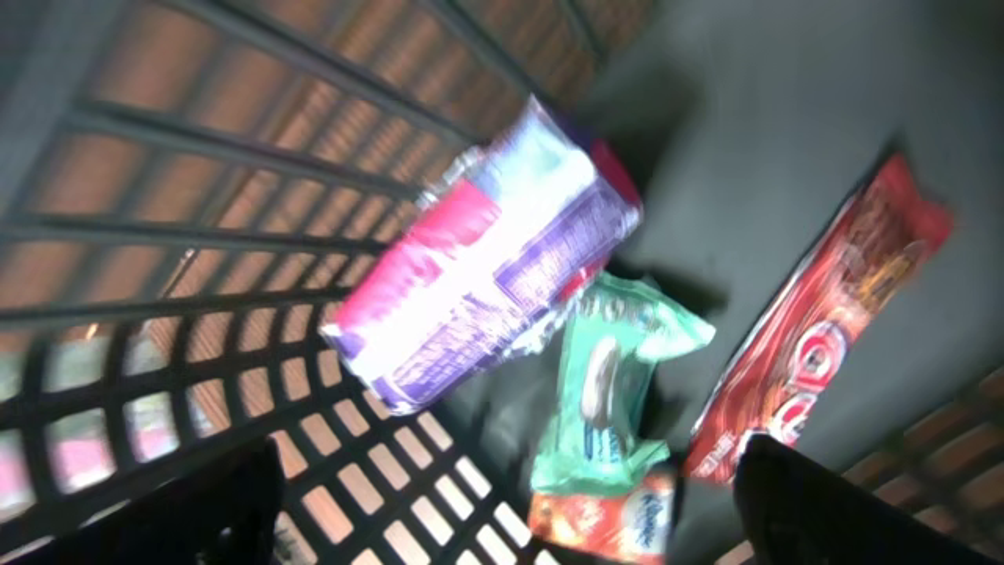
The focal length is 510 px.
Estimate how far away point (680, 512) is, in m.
0.28
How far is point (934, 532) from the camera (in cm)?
6.0
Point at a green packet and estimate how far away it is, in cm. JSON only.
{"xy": [632, 330], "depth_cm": 25.2}
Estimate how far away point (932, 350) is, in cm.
23.8
